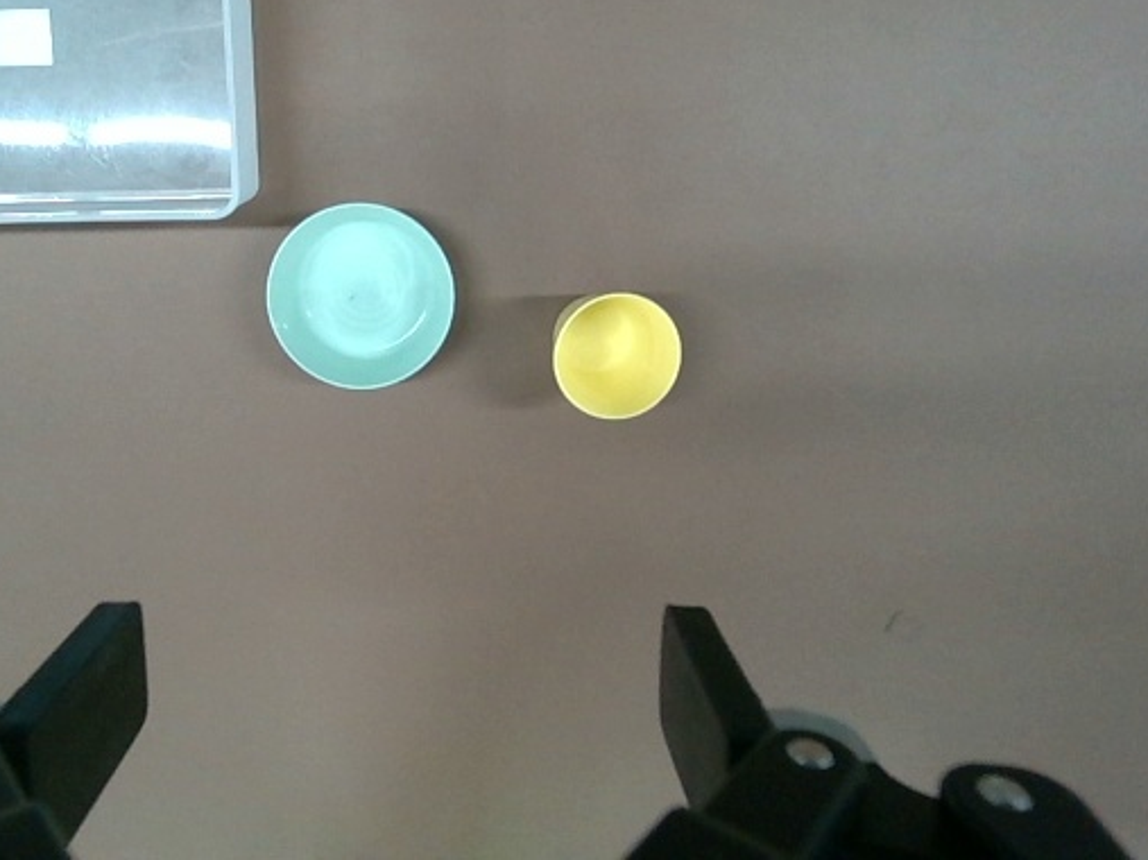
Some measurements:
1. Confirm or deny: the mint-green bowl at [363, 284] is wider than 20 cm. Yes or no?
no
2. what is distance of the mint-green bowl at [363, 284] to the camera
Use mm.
597 mm
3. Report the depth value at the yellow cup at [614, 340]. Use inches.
23 in
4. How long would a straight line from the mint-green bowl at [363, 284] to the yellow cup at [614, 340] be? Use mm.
174 mm
